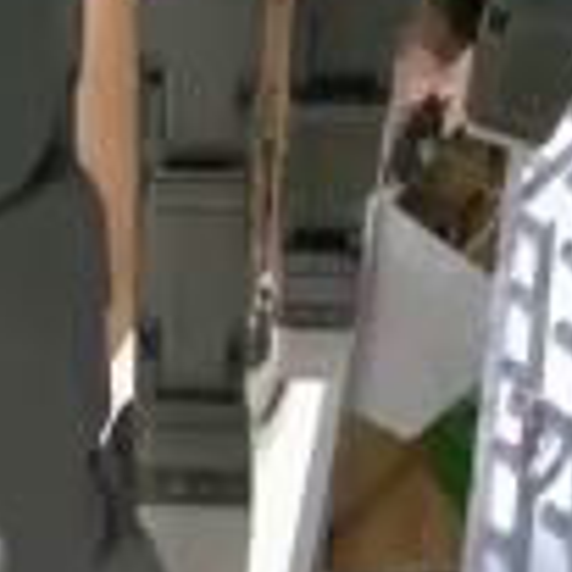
estimated depth of point <430, 263>:
72.8 cm
depth order point <319, 397> vs point <441, 69> - farther:
point <441, 69>
depth of point <441, 58>:
234.2 cm
